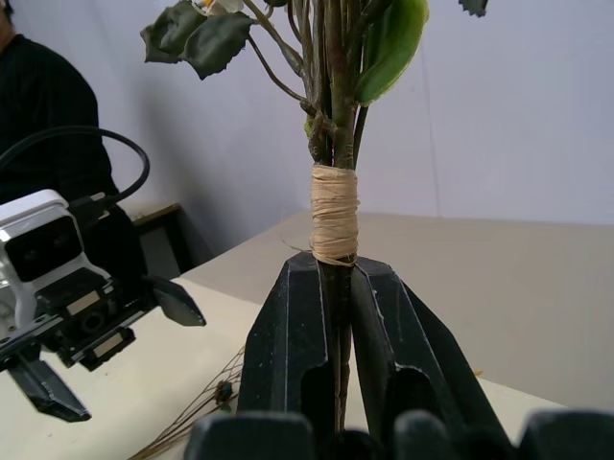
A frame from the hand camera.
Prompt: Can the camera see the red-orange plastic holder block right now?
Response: No.

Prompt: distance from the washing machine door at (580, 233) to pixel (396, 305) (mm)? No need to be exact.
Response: Not visible.

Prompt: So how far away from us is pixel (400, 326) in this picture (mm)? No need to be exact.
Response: 67

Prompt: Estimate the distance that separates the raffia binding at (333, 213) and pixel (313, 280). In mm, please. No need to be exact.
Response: 20

